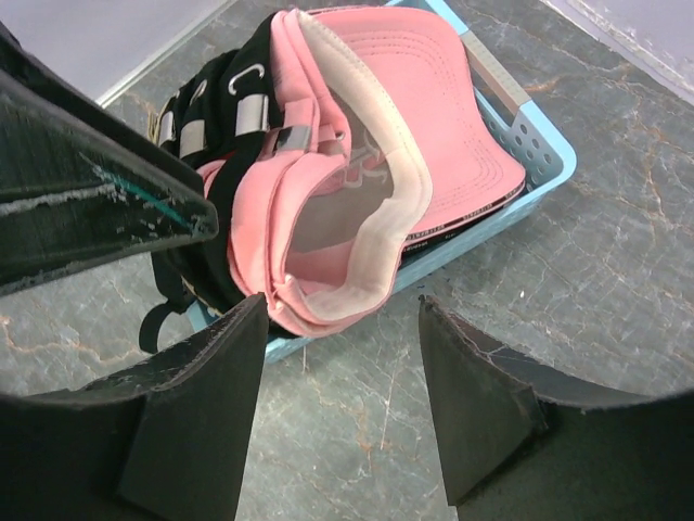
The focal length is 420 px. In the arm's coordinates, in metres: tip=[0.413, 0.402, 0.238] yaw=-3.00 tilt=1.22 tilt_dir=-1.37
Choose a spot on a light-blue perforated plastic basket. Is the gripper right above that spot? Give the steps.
Light-blue perforated plastic basket: pixel (531, 140)
Spot straight below the gripper: (388, 365)
Error right in the image ≈ 0.118 m
Error up in the image ≈ 0.154 m
Image right, in the arm's axes = (cos(yaw), sin(yaw)) = (cos(-3.00), sin(-3.00)) = (-0.990, -0.141)
Image up, in the arm's axes = (-sin(yaw), cos(yaw)) = (0.141, -0.990)
Move = error right × image right + error up × image up = 0.118 × (-0.990, -0.141) + 0.154 × (0.141, -0.990) = (-0.095, -0.169) m
Goal = tip + move = (0.413, 0.402) + (-0.095, -0.169) = (0.318, 0.233) m
Distance to move = √((-0.095)² + (-0.169)²) = 0.194 m
Lined up (within 0.02 m)? 0.194 ≥ 0.02, so no
